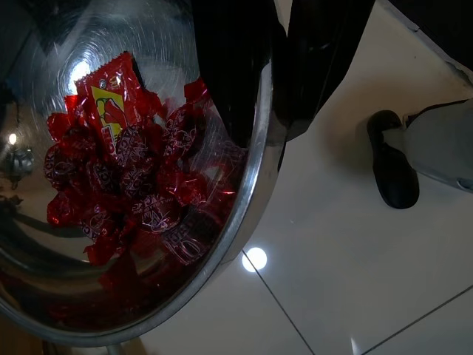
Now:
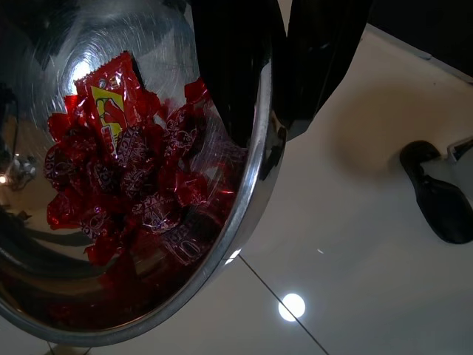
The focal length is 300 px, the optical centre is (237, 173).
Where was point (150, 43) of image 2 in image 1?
moved
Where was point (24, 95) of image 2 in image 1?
moved
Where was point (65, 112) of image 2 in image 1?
moved
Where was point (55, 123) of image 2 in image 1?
moved
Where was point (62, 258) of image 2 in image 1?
moved
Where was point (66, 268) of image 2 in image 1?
moved
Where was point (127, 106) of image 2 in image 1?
moved
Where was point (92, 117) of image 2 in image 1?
moved
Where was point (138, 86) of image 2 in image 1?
moved
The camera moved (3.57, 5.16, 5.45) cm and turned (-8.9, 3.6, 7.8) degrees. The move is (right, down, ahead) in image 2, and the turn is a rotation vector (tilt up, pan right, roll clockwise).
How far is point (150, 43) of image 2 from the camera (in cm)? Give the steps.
Same point in image 1: it moved, so can't triangulate
Depth by eye ≈ 13.8 cm
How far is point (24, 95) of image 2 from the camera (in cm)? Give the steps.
Same point in image 1: it moved, so can't triangulate
Depth by eye ≈ 16.3 cm
